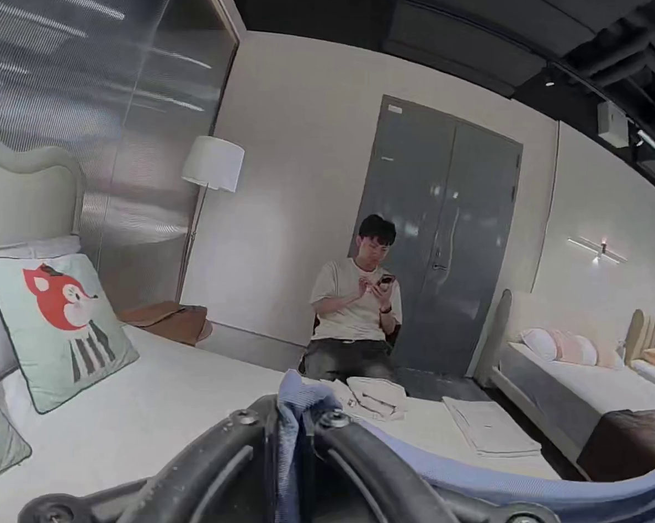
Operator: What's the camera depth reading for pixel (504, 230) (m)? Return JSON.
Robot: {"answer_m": 2.65}
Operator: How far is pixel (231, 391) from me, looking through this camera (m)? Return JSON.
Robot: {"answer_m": 0.87}
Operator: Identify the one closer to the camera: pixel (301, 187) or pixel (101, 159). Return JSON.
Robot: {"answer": "pixel (101, 159)"}
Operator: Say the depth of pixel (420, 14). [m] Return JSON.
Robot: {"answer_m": 1.80}
